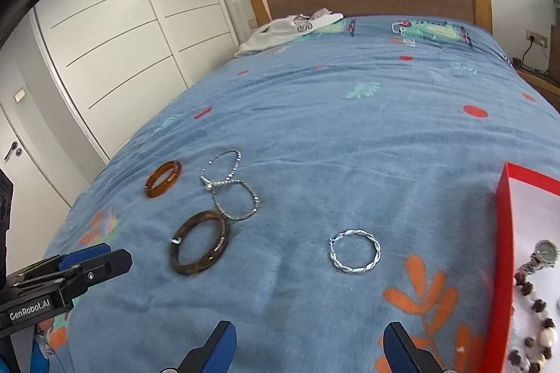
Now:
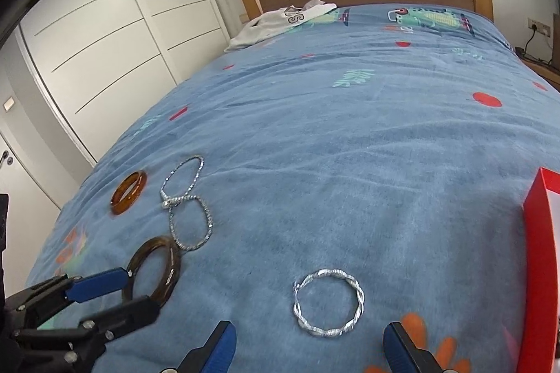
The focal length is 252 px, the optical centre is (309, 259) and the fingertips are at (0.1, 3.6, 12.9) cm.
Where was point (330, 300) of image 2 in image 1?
[356, 250]
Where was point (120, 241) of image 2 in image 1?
[161, 218]
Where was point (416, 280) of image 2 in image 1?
[415, 236]
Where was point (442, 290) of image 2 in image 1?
[433, 242]
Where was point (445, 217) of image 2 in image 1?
[435, 198]
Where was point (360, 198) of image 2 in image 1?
[374, 184]
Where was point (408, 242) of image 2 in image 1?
[409, 213]
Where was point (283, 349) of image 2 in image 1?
[325, 281]
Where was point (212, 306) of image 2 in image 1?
[264, 257]
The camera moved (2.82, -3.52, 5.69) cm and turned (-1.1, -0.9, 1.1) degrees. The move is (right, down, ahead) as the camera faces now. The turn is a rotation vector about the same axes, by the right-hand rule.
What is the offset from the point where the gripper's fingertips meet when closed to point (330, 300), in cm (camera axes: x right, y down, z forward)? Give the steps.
In image 1: (356, 250)
Lens distortion: small
With the camera's turn undone = (356, 250) rotated by (1.1, 0.9, -1.1) degrees = (360, 244)
Parallax in y = 244 - 300 = -56 px
Pixels from centre = 244 - 259 = -15 px
Depth = (focal length × move down - pixels from centre × move ahead) / parallax = (252 × (-3.52) - (-15) × 5.69) / (-56) = (-887.04 - (-85.35)) / (-56) = -801.69 / (-56) = 14.3 cm
Right of the camera = (x - centre x) × depth / focal length = (330 - 309) × 14.3 / 252 = 1.2 cm
Down from the camera = (y - centre y) × depth / focal length = (300 - 259) × 14.3 / 252 = 2.3 cm
Offset = (right, down, depth) - fingertips = (1.2, 2.3, 14.3) - (0.1, 3.6, 12.9) = (1.1, -1.3, 1.4) cm
Between the fingers? no
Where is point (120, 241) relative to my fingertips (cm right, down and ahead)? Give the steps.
In image 1: (161, 218)
Lens distortion: too large to triangulate
Estimated depth ≈ 22.9 cm
Right of the camera ≈ -21.7 cm
Down from the camera ≈ -2.1 cm
Offset = (right, down, depth) - fingertips = (-21.7, -2.1, 22.9) - (0.1, 3.6, 12.9) = (-21.8, -5.7, 10.0) cm
Between the fingers? no
